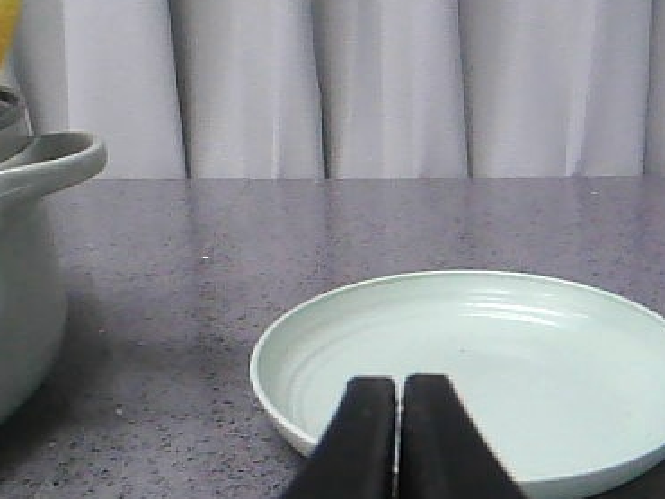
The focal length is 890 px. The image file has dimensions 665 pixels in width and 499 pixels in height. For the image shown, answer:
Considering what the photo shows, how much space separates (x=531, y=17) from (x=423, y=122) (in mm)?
128

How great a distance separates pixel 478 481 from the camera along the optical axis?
0.088 m

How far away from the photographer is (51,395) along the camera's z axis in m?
0.436

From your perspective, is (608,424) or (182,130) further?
(182,130)

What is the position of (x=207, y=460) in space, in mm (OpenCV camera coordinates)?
(-51, 87, 377)

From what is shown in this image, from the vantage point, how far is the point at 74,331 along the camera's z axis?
506mm

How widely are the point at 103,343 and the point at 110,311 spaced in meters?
0.042

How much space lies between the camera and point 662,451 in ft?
1.055

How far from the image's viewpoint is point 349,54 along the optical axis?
2.523 ft

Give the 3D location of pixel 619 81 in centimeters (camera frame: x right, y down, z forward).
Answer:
(24.4, -14.3, 74.0)

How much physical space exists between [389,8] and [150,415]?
1.481 ft

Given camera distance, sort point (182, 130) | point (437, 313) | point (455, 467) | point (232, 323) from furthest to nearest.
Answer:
1. point (182, 130)
2. point (232, 323)
3. point (437, 313)
4. point (455, 467)

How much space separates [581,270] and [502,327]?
0.426 ft

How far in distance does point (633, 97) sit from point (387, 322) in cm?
40.0

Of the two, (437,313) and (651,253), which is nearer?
(437,313)

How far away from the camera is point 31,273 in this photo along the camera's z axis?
0.384 meters

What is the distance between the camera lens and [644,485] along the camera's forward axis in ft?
1.125

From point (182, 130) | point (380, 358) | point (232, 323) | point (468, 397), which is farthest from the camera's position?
point (182, 130)

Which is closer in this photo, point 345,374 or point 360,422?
point 360,422

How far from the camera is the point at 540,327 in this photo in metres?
0.452

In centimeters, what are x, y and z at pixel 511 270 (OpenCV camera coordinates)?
(11.5, 1.4, 56.8)

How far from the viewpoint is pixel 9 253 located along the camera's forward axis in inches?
14.45
